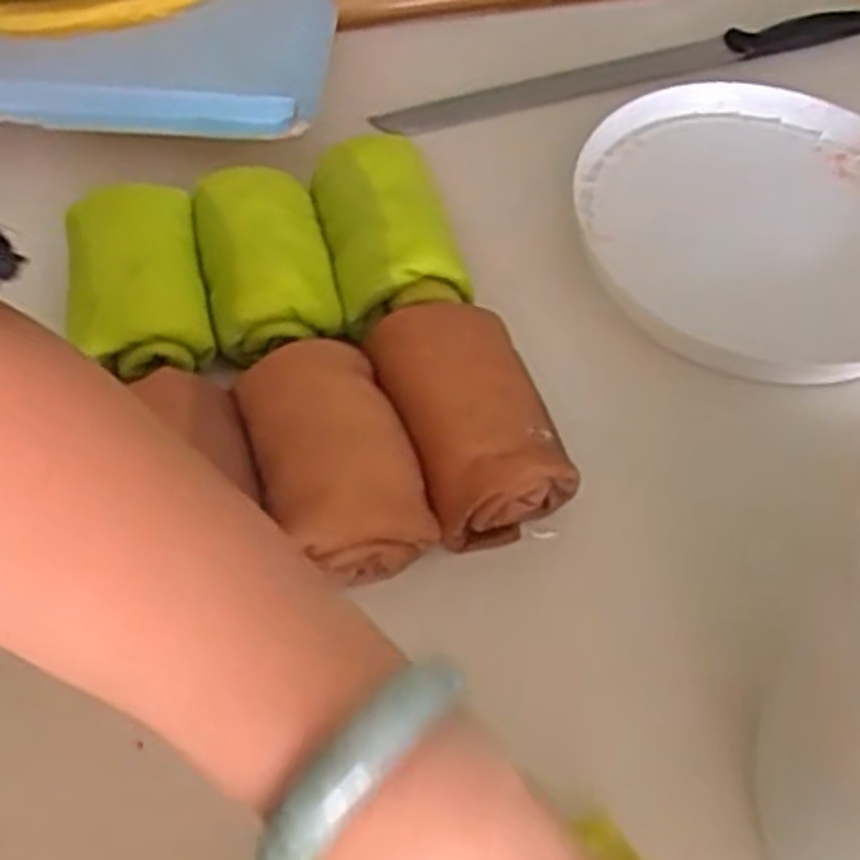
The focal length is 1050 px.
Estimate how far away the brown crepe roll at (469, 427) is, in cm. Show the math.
Endpoints: (412, 303), (513, 540)
True size ~ 11.4 cm
Apparent size = sqrt((513 - 412)**2 + (540 - 303)**2) = 258 px
Depth = focal length * true size / apparent size = 1050 * 11.4 / 258 = 46.4 cm
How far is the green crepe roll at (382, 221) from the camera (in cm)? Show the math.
Endpoints: (362, 135), (408, 300)
True size ~ 8.7 cm
Apparent size = sqrt((408 - 362)**2 + (300 - 135)**2) = 171 px
Depth = focal length * true size / apparent size = 1050 * 8.7 / 171 = 53.4 cm
